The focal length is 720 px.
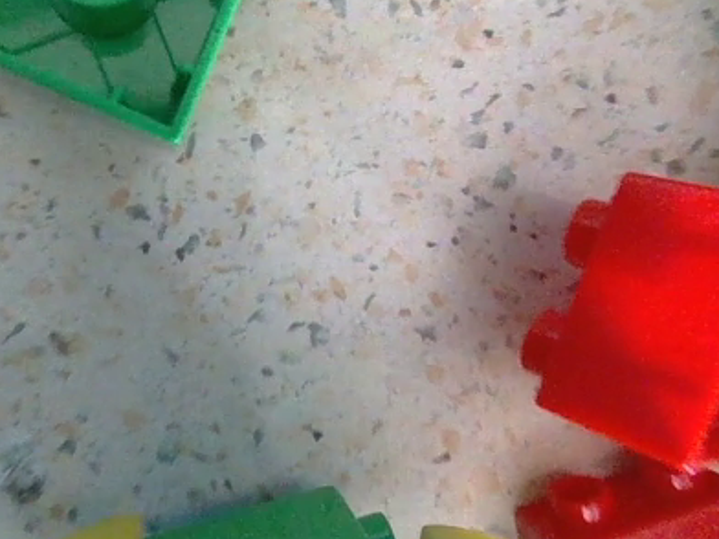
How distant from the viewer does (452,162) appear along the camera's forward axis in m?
0.108

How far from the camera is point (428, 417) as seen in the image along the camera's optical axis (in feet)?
0.367

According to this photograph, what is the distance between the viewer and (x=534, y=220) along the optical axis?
0.370 feet

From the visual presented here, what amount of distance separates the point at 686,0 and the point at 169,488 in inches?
4.22

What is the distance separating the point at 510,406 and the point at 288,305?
40 mm

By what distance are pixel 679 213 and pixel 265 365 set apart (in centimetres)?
5.7

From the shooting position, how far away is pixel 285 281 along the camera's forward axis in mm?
103

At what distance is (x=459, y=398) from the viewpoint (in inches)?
4.45

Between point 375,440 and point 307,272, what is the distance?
29 mm

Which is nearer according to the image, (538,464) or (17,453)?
(17,453)

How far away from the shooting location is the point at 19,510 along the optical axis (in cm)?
9.6

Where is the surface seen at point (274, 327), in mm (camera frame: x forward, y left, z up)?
(103, 13, -8)

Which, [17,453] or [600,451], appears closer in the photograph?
[17,453]

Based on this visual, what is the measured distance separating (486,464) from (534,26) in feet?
0.221

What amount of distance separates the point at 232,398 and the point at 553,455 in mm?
54

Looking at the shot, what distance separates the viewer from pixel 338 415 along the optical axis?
108 mm

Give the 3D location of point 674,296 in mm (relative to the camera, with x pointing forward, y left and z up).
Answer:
(86, -36, -3)

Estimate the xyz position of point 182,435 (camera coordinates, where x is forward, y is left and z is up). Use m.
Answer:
(0.101, 0.026, -0.024)

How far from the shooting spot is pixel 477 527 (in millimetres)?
117

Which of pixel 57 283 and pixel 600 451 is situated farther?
pixel 600 451

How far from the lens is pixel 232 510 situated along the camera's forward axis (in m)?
0.105
